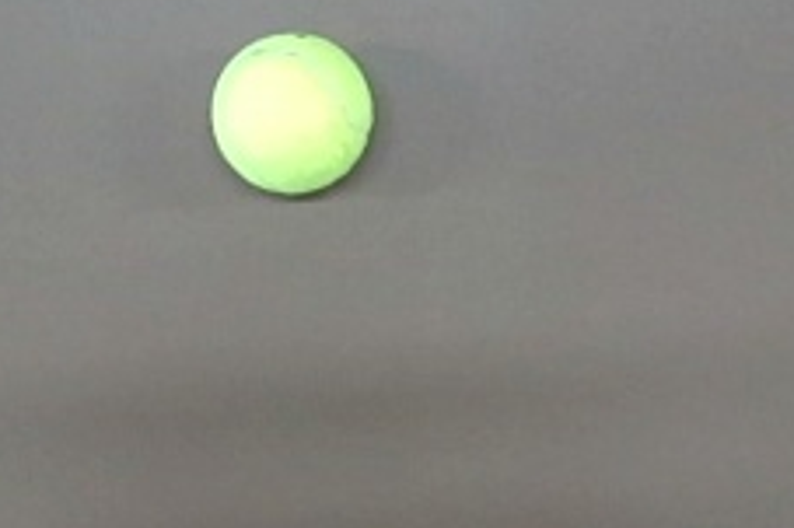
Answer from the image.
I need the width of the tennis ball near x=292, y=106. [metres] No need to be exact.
about 0.06 m
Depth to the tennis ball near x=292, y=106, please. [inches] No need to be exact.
about 21 in
